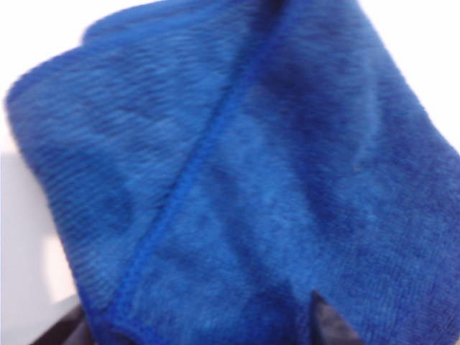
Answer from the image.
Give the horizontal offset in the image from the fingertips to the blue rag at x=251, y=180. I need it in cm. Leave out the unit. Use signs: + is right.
1.5
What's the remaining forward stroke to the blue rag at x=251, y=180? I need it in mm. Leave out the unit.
35
